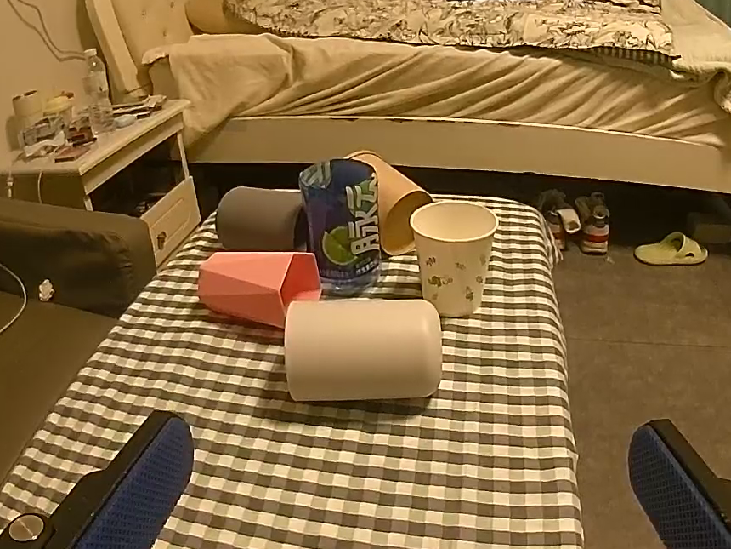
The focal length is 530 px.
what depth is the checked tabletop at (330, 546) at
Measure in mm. 270 mm.
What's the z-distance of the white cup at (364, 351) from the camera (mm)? 335 mm.
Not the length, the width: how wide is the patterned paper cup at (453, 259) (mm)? 58 mm.
